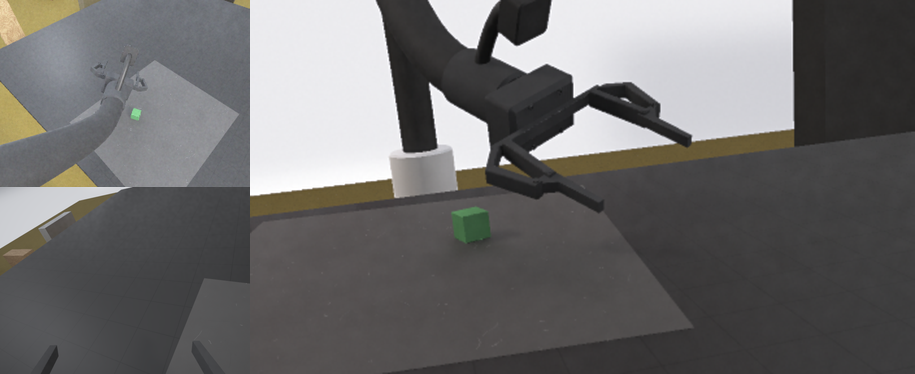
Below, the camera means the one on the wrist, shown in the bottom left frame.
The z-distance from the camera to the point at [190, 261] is 29 cm.
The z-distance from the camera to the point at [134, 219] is 52 cm.
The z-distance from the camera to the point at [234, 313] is 19 cm.
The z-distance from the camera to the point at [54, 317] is 28 cm.
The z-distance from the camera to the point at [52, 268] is 42 cm.
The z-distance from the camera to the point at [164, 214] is 48 cm.
